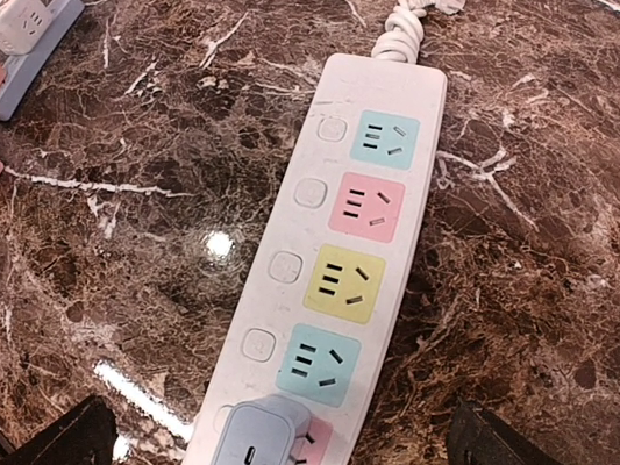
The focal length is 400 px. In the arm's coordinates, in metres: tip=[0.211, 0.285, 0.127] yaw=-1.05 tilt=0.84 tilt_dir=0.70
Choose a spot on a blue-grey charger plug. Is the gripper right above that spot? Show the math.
Blue-grey charger plug: at (263, 456)
Where the gripper would land: (322, 402)
Offset right in the image ~ -0.018 m
Offset up in the image ~ -0.019 m
Image right, in the arm's axes = (cos(yaw), sin(yaw)) = (cos(-1.05), sin(-1.05)) = (0.498, -0.867)
Image up, in the arm's axes = (-sin(yaw), cos(yaw)) = (0.867, 0.498)
Move = offset right * image right + offset up * image up = -0.018 * (0.498, -0.867) + (-0.019) * (0.867, 0.498) = (-0.025, 0.006) m
Target = tip + move = (0.211, 0.285) + (-0.025, 0.006) = (0.186, 0.291) m
Length of the move = sqrt((-0.025)**2 + 0.006**2) = 0.026 m
Lined up (within 0.02 m)? 0.026 >= 0.02, so no
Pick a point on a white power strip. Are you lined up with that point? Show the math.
White power strip: at (373, 223)
Where the gripper would land: (322, 402)
Offset right in the image ~ 0.029 m
Offset up in the image ~ 0.087 m
Image right, in the arm's axes = (cos(yaw), sin(yaw)) = (cos(-1.05), sin(-1.05)) = (0.498, -0.867)
Image up, in the arm's axes = (-sin(yaw), cos(yaw)) = (0.867, 0.498)
Move = offset right * image right + offset up * image up = 0.029 * (0.498, -0.867) + 0.087 * (0.867, 0.498) = (0.090, 0.018) m
Target = tip + move = (0.211, 0.285) + (0.090, 0.018) = (0.301, 0.303) m
Length of the move = sqrt(0.090**2 + 0.018**2) = 0.092 m
Lined up (within 0.02 m)? 0.092 >= 0.02, so no
